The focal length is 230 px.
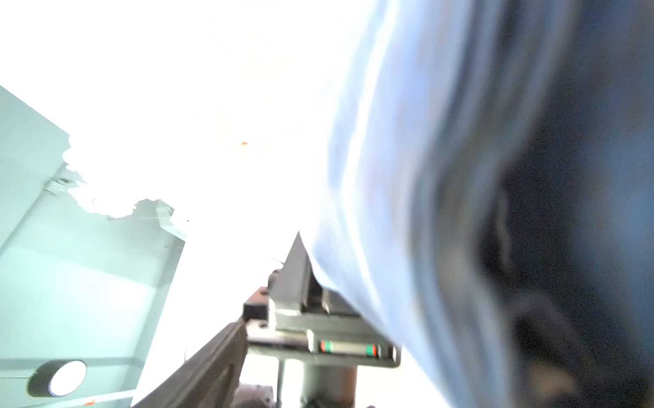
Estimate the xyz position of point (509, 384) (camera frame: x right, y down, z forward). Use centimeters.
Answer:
(4.5, 4.2, 5.7)

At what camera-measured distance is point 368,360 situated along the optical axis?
0.433ft

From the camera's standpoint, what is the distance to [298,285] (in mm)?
130

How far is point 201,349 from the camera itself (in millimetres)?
80

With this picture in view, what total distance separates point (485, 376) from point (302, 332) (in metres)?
0.096

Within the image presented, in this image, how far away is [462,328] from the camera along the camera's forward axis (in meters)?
0.064

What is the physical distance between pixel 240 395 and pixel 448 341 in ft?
0.541

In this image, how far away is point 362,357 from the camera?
133mm

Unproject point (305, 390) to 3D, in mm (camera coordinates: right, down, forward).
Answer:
(-15, 111, 146)

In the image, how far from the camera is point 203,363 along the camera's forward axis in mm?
76

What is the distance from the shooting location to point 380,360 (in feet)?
0.433

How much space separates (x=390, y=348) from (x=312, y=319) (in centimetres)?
4.8

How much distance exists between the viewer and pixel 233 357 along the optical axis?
0.092 meters

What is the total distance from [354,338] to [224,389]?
0.230 ft

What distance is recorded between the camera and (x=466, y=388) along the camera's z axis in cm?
7.2

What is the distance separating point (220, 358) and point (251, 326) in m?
0.062

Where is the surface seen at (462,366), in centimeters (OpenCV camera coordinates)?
(4.3, 4.9, 7.4)
